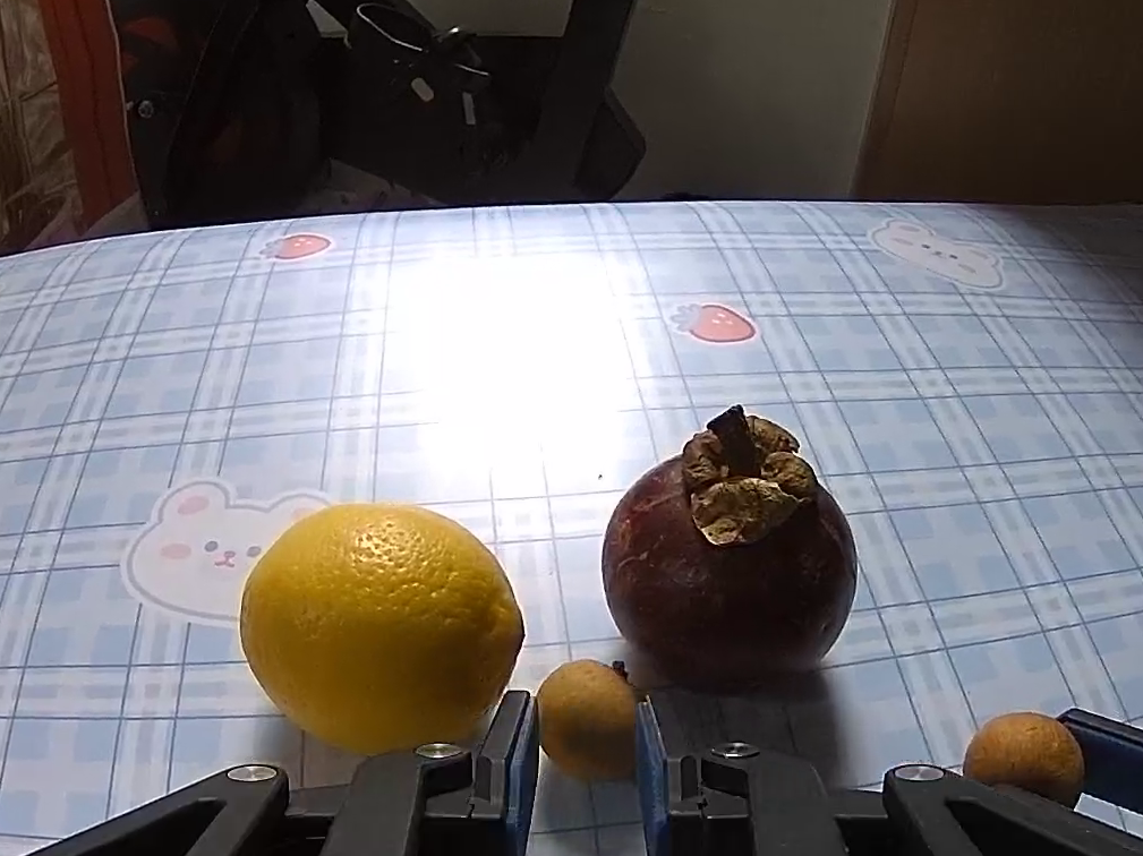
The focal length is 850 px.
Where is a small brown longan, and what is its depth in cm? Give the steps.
Position in the image: (587, 720)
Opposite edges: (586, 659), (586, 779)
Size in the image = 779 - 659 = 120 px
Actual size ≈ 2.7 cm
Depth = focal length × actual size / size in the image = 850 × 2.7 / 120 = 19.1 cm
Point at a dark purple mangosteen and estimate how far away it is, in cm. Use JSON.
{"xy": [728, 590], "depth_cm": 17.2}
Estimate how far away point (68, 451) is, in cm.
25.0
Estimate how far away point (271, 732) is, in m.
0.19
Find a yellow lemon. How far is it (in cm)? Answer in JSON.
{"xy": [383, 624], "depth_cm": 15.8}
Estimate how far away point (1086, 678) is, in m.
0.21
